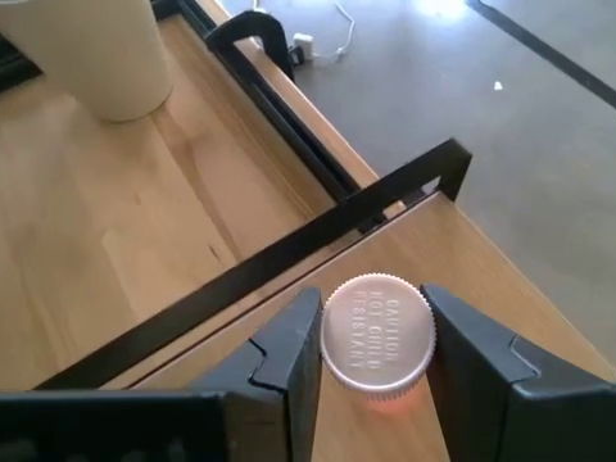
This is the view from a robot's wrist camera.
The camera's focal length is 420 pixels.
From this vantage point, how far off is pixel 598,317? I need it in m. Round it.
1.08 meters.
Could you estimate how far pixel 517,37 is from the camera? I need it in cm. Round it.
165 centimeters.
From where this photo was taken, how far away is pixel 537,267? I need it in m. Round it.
1.17 meters.
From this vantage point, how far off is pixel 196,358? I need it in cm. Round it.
16 centimeters.
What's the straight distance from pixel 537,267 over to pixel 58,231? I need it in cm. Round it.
120 centimeters.
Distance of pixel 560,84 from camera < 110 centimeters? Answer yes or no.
No.
